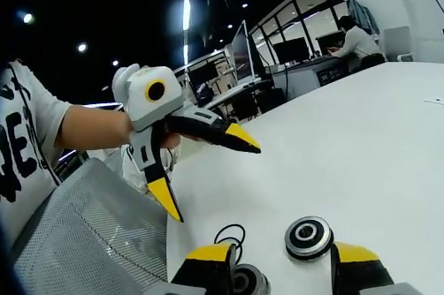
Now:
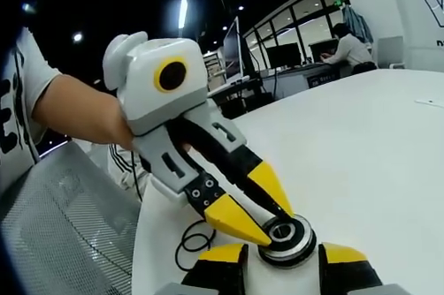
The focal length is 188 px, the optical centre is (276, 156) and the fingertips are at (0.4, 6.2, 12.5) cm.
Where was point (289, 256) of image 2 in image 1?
[312, 252]
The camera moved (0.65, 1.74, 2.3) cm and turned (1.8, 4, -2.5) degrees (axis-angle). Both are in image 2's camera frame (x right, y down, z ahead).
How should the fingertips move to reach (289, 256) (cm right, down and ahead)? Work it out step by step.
In image 1: (312, 252)
Lens distortion: too large to triangulate
Estimated depth ~ 11.2 cm
Right of the camera ~ 0.8 cm
Down from the camera ~ 6.7 cm
From the fingertips = (right, down, depth) - fingertips = (0.8, 6.7, 11.2) - (0.4, 6.2, 12.5) = (0.4, 0.5, -1.3) cm
Between the fingers? yes
